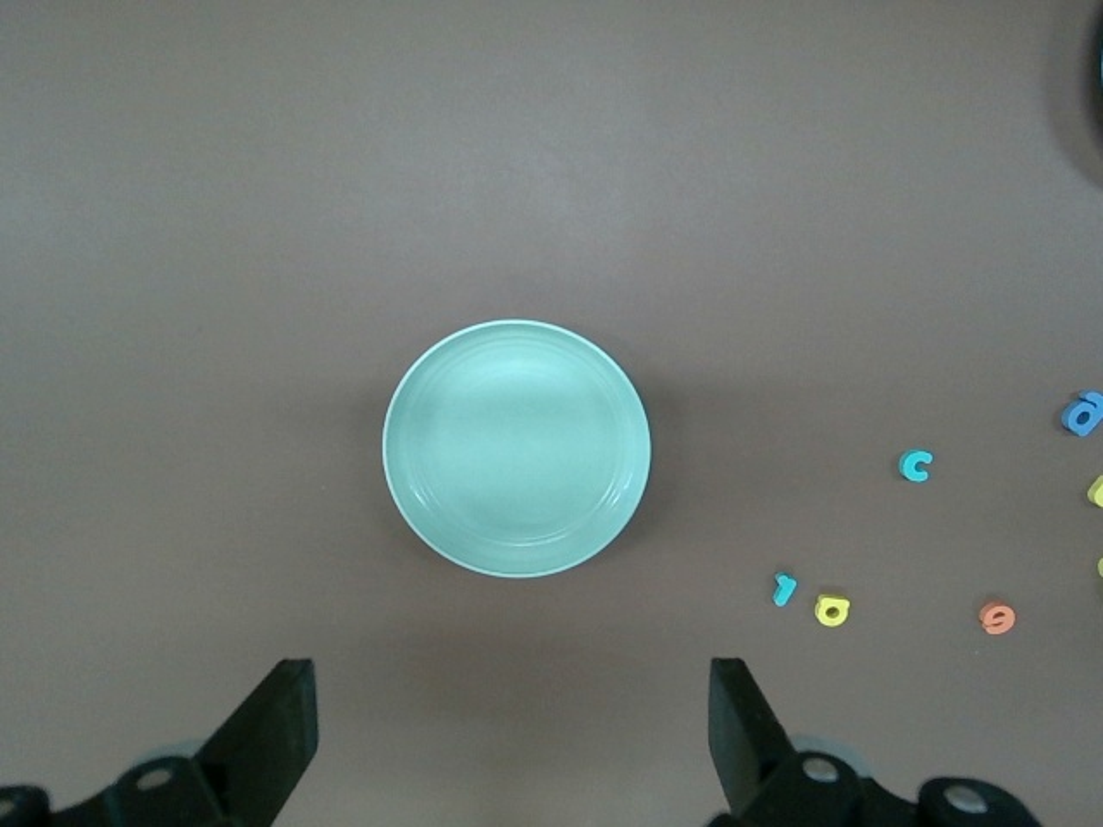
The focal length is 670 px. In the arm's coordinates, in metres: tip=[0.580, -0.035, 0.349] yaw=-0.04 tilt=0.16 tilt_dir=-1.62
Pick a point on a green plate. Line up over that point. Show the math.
Green plate: at (517, 448)
Where the gripper would land: (543, 390)
Gap right in the image ≈ -0.021 m
Gap up in the image ≈ -0.045 m
Image right, in the arm's axes = (cos(yaw), sin(yaw)) = (cos(-0.04), sin(-0.04)) = (0.999, -0.040)
Image up, in the arm's axes = (-sin(yaw), cos(yaw)) = (0.040, 0.999)
Move = gap right × image right + gap up × image up = -0.021 × (0.999, -0.040) + (-0.045) × (0.040, 0.999) = (-0.023, -0.044) m
Goal = tip + move = (0.580, -0.035) + (-0.023, -0.044) = (0.557, -0.079) m
Length of the move = √((-0.023)² + (-0.044)²) = 0.050 m
Lined up already (within 0.02 m)? 0.050 ≥ 0.02, so no
